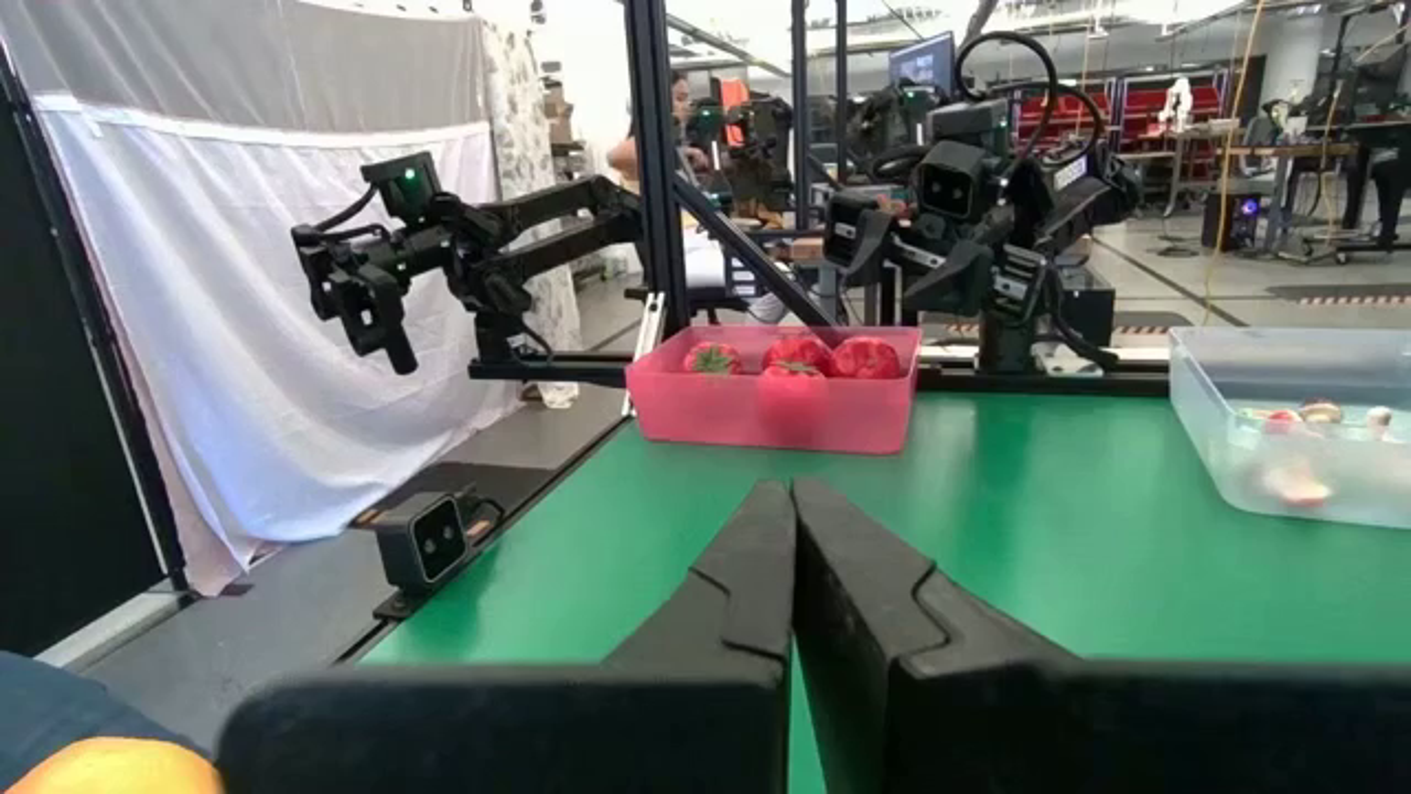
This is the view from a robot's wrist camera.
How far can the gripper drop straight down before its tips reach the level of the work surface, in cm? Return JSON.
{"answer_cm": 19.1}
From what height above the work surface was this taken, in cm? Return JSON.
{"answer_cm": 24.2}
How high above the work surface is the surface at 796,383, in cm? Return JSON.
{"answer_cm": 6.2}
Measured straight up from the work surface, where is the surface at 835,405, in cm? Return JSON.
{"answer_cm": 4.3}
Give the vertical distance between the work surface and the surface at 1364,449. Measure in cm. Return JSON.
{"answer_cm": 5.2}
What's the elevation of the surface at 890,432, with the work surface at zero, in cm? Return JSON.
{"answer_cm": 2.1}
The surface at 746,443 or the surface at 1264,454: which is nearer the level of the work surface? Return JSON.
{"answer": "surface at 746,443"}
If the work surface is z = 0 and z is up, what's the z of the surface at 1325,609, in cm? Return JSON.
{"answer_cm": 0.0}
